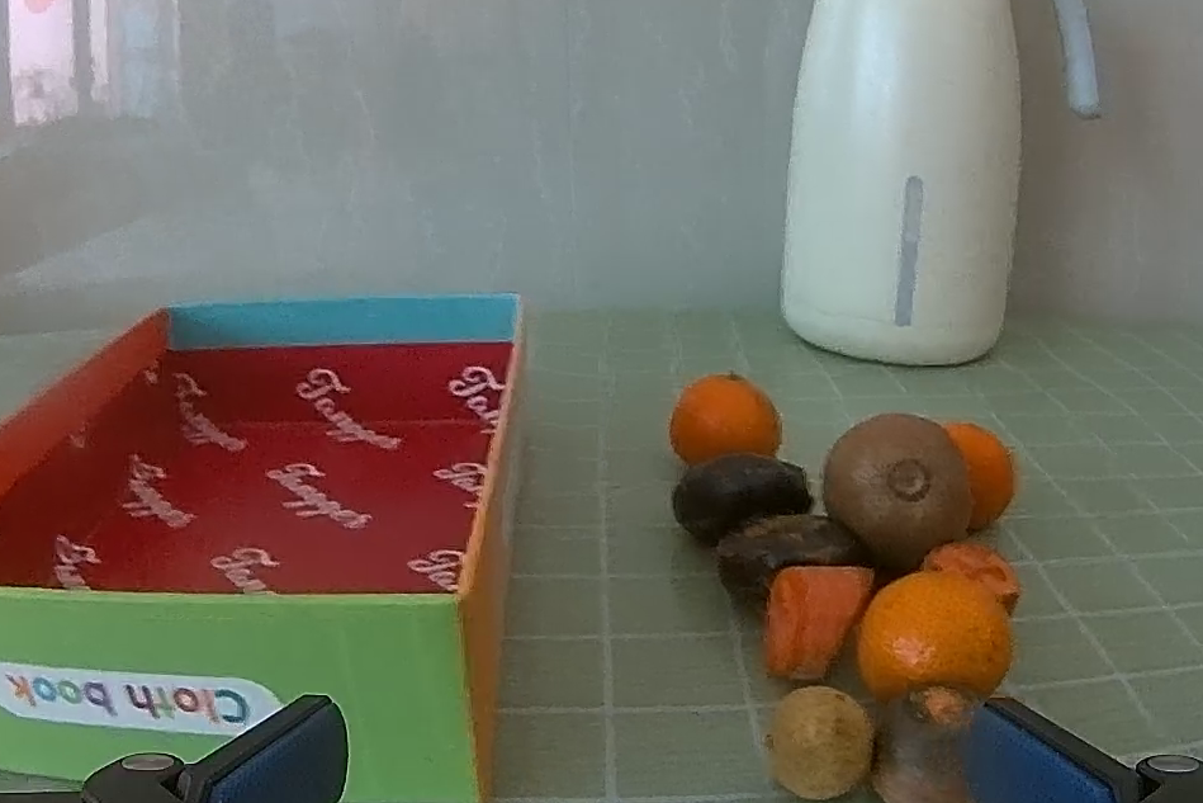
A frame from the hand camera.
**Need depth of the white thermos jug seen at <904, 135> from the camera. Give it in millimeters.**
The white thermos jug seen at <904, 135> sits 445 millimeters from the camera.

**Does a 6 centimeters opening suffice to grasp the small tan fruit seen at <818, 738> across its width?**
yes

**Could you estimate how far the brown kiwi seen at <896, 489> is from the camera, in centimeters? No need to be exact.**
The depth of the brown kiwi seen at <896, 489> is 27 centimeters.

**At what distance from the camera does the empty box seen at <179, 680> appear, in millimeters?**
From the lens, the empty box seen at <179, 680> is about 180 millimeters away.

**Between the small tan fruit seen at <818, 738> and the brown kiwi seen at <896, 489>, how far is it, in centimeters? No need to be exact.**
distance from the brown kiwi seen at <896, 489> to the small tan fruit seen at <818, 738> is roughly 9 centimeters

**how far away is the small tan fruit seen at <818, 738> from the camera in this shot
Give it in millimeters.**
The small tan fruit seen at <818, 738> has a depth from the camera of 199 millimeters.

